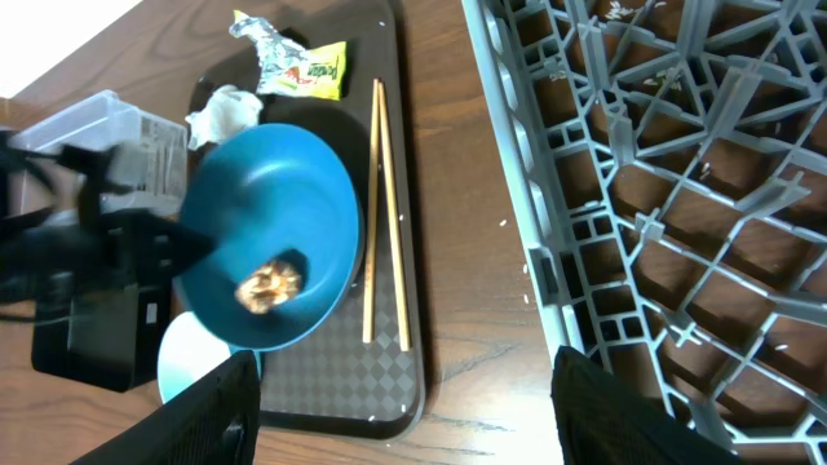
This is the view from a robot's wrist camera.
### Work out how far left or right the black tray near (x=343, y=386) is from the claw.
left: 62 millimeters

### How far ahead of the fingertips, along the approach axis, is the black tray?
approximately 214 millimeters

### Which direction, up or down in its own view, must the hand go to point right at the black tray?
down

